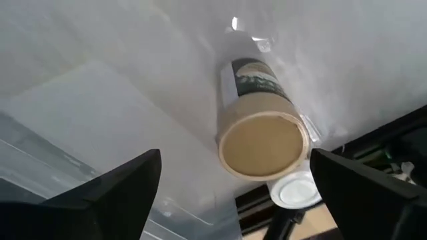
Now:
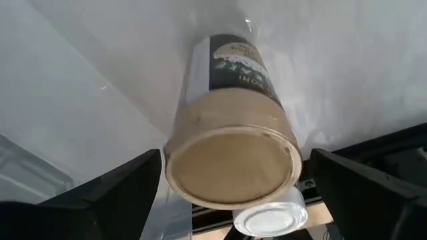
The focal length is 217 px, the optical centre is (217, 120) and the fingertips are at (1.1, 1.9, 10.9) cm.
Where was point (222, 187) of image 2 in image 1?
[257, 161]
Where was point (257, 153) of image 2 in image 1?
[276, 129]
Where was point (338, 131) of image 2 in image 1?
[353, 121]
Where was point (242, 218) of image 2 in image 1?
[276, 190]
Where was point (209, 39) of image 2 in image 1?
[231, 64]
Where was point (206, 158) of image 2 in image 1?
[244, 139]
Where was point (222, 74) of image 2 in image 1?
[245, 85]
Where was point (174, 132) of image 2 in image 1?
[218, 128]
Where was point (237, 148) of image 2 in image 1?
[262, 127]
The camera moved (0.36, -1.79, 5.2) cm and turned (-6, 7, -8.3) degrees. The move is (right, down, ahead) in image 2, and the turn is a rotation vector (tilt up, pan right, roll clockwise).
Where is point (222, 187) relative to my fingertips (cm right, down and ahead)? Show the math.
In image 1: (257, 161)
Lens distortion: small
Without the rotation = (257, 161) rotated by (6, -7, 8.3) degrees = (225, 141)
Disparity in y = 141 - 187 = -46 px
Pixels from centre = 141 - 120 = 21 px
Depth = (focal length * move down - pixels from centre * move ahead) / disparity = (217 * (-1.79) - 21 * 5.2) / (-46) = (-388.43 - 109.2) / (-46) = -497.63 / (-46) = 10.8 cm
Right of the camera = (x - centre x) * depth / focal length = (222 - 217) * 10.8 / 217 = 0.2 cm
Down from the camera = (y - centre y) * depth / focal length = (187 - 120) * 10.8 / 217 = 3.3 cm
Offset = (right, down, depth) - fingertips = (0.2, 3.3, 10.8) - (1.1, 1.9, 10.9) = (-0.9, 1.4, -0.1) cm
Would the fingertips close on that exact spot? maybe
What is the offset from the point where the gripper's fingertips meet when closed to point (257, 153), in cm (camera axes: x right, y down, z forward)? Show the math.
In image 1: (276, 129)
Lens distortion: small
Without the rotation = (276, 129) rotated by (6, -7, 8.3) degrees = (248, 113)
Disparity in y = 113 - 153 = -40 px
Pixels from centre = 113 - 120 = -7 px
Depth = (focal length * move down - pixels from centre * move ahead) / disparity = (217 * (-1.79) - (-7) * 5.2) / (-40) = (-388.43 - (-36.4)) / (-40) = -352.03 / (-40) = 8.8 cm
Right of the camera = (x - centre x) * depth / focal length = (257 - 217) * 8.8 / 217 = 1.6 cm
Down from the camera = (y - centre y) * depth / focal length = (153 - 120) * 8.8 / 217 = 1.3 cm
Offset = (right, down, depth) - fingertips = (1.6, 1.3, 8.8) - (1.1, 1.9, 10.9) = (0.5, -0.6, -2.1) cm
Would the fingertips close on that exact spot? maybe
